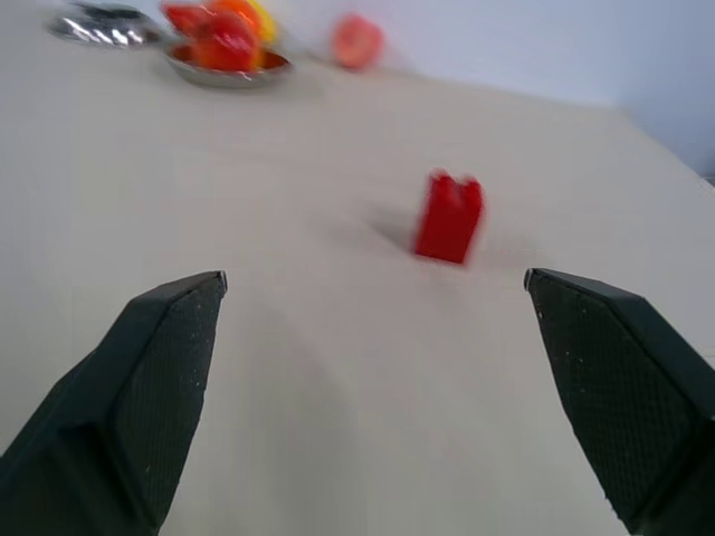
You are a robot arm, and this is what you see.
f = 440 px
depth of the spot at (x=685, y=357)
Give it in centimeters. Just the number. 6.3
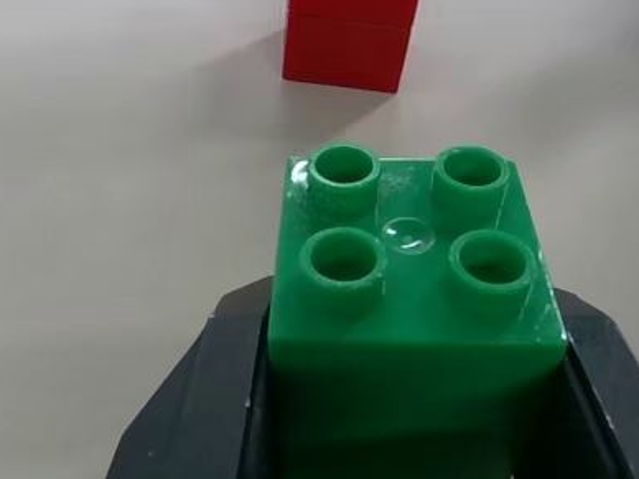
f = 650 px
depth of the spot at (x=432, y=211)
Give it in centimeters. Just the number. 8.3
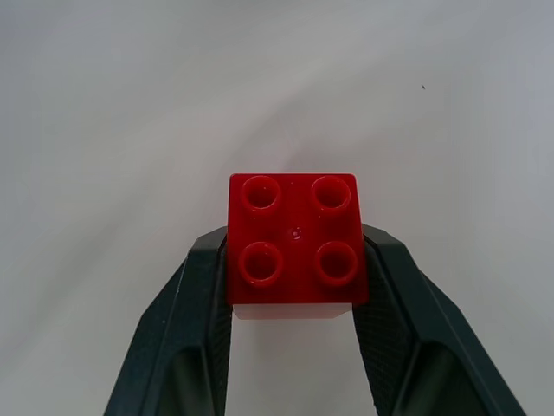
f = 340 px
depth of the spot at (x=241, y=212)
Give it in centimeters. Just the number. 8.1
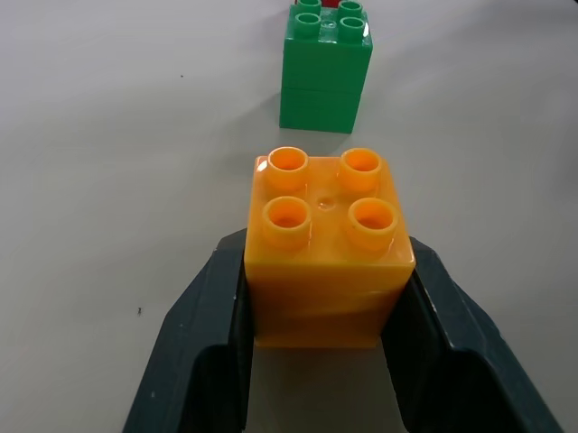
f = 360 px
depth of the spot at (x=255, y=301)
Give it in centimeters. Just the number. 7.5
